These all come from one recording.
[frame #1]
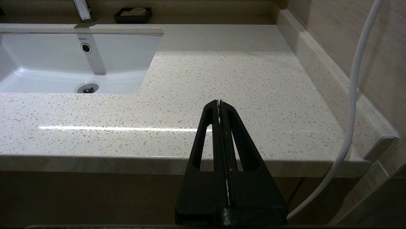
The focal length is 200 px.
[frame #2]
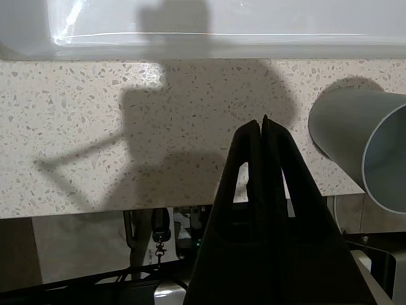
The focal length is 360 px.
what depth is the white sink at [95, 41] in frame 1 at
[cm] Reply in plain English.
I'd estimate 55.0 cm.
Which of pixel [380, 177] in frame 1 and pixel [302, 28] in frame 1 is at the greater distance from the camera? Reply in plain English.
Pixel [302, 28] in frame 1.
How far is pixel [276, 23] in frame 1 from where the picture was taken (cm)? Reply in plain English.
About 52.9 cm from the camera.
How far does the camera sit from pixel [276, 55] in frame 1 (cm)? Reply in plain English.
That's 40.9 cm.
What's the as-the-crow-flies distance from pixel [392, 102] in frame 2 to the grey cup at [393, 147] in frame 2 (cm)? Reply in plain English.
They're about 7.8 cm apart.
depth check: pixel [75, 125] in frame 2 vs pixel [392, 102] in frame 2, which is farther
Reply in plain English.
Pixel [75, 125] in frame 2 sits farther back.
